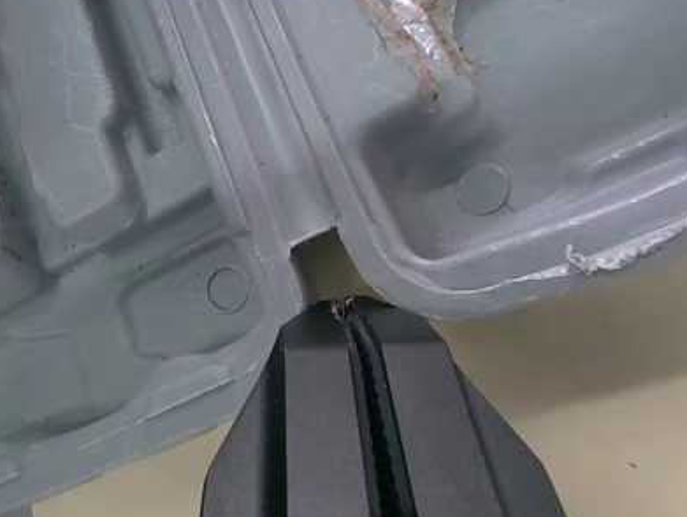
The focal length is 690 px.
What is the distance between point (234, 120) and point (136, 27), measured point to point (centimetres)? Just the number.
=> 3.6
Which one is closer to the lens, point (591, 220) or point (136, 27), in this image?
=> point (591, 220)
Tell me how far into the scene point (647, 502) sits, measured from the camera. Give it in centimetres. Just the number.
=> 10.3
Find the depth of point (274, 305). Give it in centimetres. Just the number.
=> 9.8
What's the as-the-crow-flies distance from point (647, 502) to point (591, 220) (centimetres)? Just the number.
=> 4.4
How far off is point (234, 120) from whoever took this picture (centimetres)? Just the number.
=> 10.4
Camera distance of point (543, 336) (centimetres)? Just the number.
=> 10.9
What distance is point (600, 422) from the camera at (centimetres)? Just the number.
=> 10.6
